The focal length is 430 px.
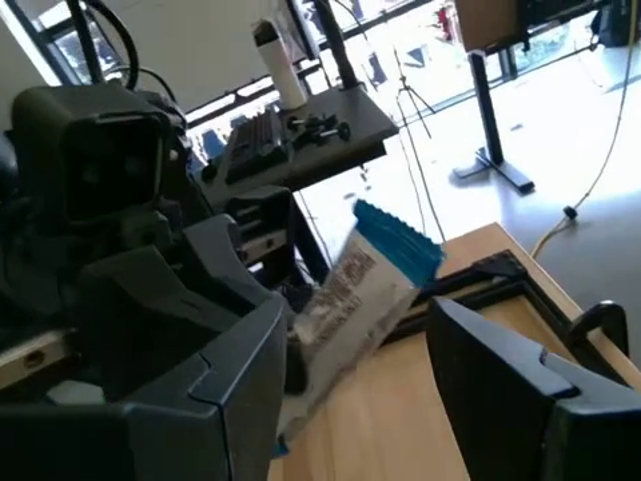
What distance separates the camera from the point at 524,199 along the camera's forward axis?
7.473 feet

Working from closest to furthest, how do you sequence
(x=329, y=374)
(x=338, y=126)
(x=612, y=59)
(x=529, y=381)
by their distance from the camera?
(x=529, y=381)
(x=329, y=374)
(x=338, y=126)
(x=612, y=59)

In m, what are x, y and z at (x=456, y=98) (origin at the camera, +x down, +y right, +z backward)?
(-1.176, 1.121, -3.551)

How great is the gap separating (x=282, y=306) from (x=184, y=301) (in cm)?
6.5

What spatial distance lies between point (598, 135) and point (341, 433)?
2668 millimetres

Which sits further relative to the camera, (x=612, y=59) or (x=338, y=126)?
(x=612, y=59)

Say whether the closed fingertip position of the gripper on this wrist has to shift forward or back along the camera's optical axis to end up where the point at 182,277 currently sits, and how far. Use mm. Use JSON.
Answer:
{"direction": "forward", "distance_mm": 76}

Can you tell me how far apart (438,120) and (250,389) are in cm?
381.6

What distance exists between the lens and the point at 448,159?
297.3 centimetres

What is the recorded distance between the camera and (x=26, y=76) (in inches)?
119.72

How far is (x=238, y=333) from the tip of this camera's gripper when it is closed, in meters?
0.038

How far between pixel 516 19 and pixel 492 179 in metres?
0.915

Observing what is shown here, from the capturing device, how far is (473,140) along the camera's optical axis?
3064mm

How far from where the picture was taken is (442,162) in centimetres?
297.6

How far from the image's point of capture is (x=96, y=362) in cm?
14.8

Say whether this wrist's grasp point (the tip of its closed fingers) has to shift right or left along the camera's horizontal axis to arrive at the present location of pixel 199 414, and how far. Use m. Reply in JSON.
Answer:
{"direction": "left", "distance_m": 0.026}

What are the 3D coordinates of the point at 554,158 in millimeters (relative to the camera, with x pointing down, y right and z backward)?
(-478, 1364, -2489)

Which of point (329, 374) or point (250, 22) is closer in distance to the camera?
point (329, 374)

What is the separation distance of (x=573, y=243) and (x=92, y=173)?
208.8cm

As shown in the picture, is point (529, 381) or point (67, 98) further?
point (67, 98)

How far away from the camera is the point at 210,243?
0.178 m

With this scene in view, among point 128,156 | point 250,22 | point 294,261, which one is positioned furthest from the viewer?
point 250,22

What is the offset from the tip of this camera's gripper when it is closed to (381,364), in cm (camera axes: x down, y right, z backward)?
(15.6, 7.5, -49.9)

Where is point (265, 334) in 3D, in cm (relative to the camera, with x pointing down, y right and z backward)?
(1.8, -1.0, -8.1)

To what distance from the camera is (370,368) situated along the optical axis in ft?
1.998

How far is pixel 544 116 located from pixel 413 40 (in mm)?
1139

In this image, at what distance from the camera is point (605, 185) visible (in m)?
2.119
